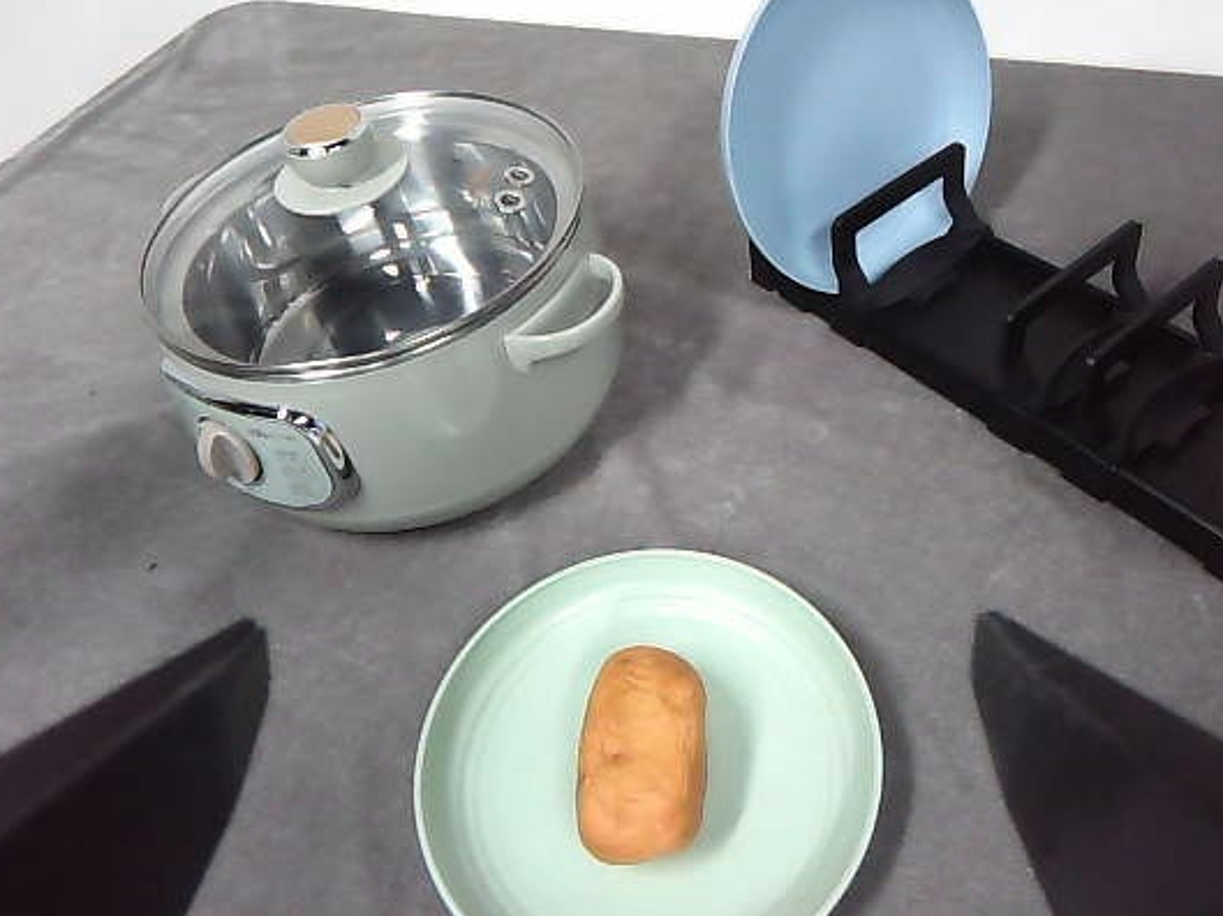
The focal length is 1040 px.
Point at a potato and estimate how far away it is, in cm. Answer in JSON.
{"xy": [643, 762], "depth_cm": 41.4}
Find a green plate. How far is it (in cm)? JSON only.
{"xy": [773, 859], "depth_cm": 42.5}
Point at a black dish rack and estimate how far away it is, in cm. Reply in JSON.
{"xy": [1087, 378], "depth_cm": 54.1}
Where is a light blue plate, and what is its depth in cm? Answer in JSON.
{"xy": [861, 68], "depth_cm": 62.8}
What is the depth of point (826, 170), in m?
0.63
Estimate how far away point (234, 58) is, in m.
1.04
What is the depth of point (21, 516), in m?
0.64
